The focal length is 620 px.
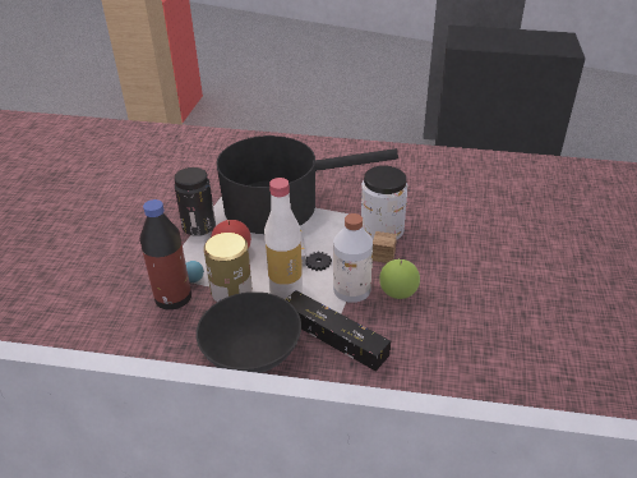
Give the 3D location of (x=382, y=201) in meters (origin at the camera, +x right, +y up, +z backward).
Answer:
(0.120, 0.071, -1.162)

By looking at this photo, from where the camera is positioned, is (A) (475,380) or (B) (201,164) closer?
(A) (475,380)

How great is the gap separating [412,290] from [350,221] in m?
0.172

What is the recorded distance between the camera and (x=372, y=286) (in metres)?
1.134

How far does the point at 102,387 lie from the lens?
1.916 feet

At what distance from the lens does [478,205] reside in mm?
1328

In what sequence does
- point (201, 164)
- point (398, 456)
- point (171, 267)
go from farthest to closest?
point (201, 164) → point (171, 267) → point (398, 456)

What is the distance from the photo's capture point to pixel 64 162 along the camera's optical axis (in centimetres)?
148.4

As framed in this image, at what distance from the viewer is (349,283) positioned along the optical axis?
1075 mm

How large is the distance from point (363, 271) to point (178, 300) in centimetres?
32.5

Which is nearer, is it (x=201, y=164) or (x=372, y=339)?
(x=372, y=339)

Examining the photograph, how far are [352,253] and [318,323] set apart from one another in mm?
129

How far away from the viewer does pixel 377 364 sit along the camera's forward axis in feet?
3.197

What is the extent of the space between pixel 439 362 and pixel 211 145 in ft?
2.730

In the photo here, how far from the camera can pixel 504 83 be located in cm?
256.6

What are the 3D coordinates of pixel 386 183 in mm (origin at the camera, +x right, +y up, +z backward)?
(127, 104, -1160)

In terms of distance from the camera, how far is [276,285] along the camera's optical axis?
1092mm
